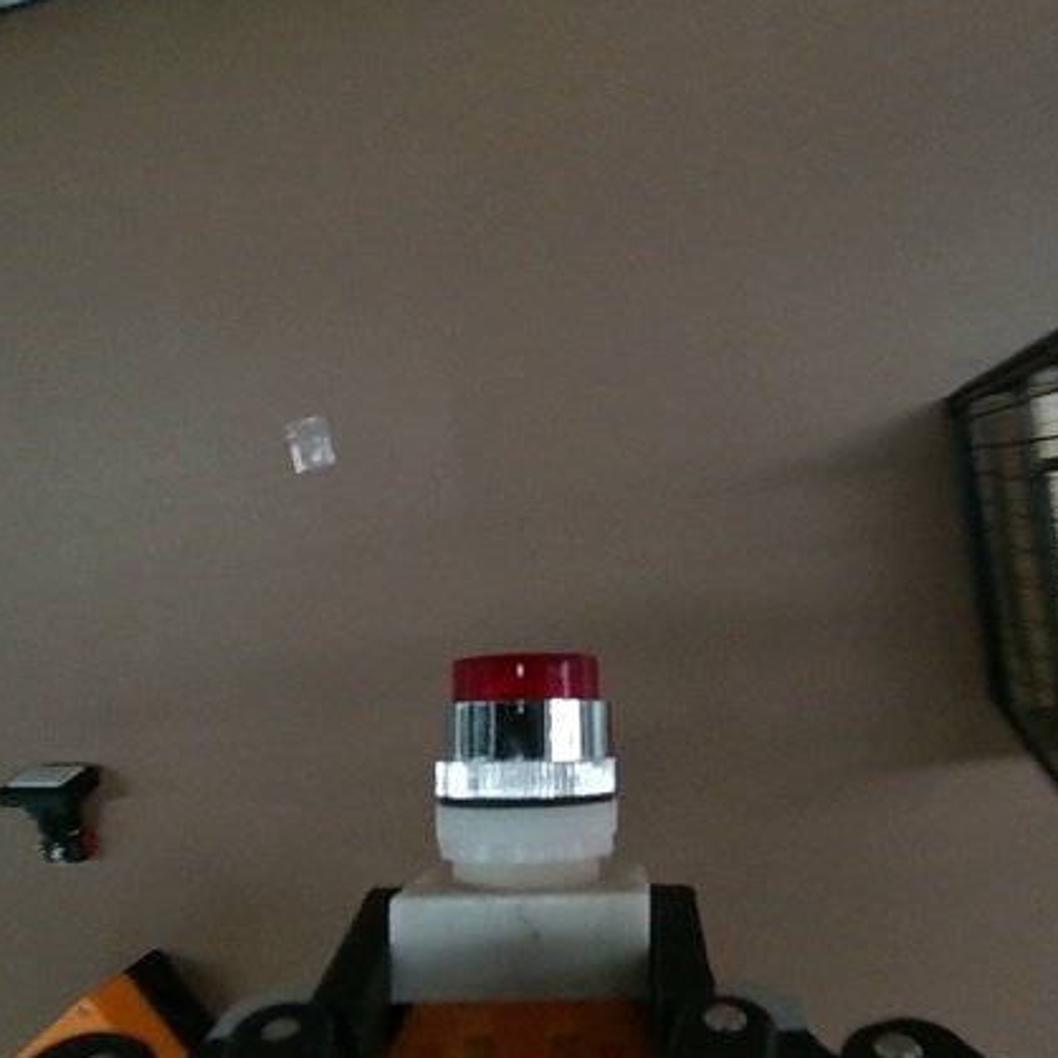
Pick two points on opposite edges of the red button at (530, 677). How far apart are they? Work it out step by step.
True size ≈ 2.2 cm
Edges: (454, 677), (596, 677)
Apparent size = 596 − 454 = 142 px
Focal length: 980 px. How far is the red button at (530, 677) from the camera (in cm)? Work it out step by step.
Distance = focal length × true size ÷ apparent size = 980 × 2.2 ÷ 142 = 15.2 cm
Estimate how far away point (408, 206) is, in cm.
53.9
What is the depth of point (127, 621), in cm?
61.2
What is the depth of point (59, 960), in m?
0.655
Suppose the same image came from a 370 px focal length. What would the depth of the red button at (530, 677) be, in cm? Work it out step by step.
Distance = focal length × true size ÷ apparent size = 370 × 2.2 ÷ 142 = 5.7 cm
